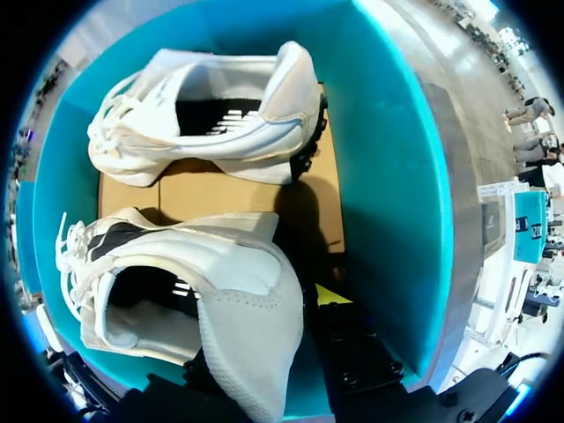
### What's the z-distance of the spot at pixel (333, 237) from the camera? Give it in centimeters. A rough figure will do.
20

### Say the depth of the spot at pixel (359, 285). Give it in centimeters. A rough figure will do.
16

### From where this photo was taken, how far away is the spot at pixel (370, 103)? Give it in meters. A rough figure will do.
0.10

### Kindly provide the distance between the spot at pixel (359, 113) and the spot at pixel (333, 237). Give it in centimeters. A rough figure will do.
13

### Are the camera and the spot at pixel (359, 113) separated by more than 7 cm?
yes

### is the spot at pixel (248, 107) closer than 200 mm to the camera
yes

